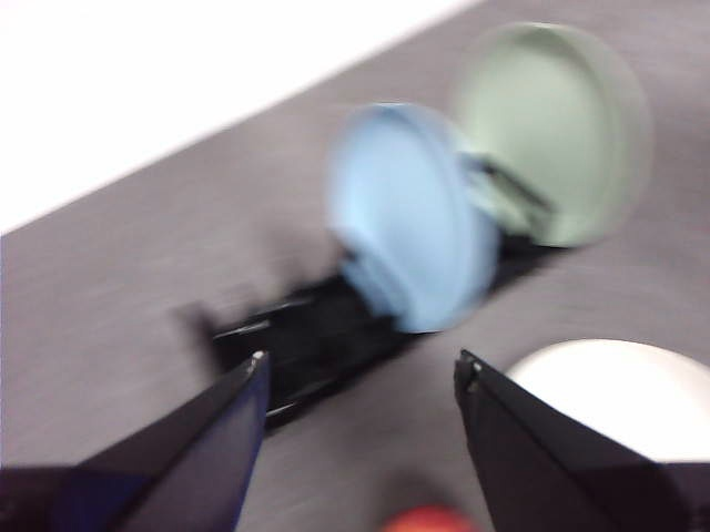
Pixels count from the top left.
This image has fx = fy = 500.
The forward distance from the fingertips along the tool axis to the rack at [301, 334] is 33 cm.
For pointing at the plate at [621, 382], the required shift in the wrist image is down.
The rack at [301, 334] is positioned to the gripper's left.
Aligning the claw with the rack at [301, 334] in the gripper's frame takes 6 cm left and 16 cm down.
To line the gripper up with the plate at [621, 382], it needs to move 21 cm right.
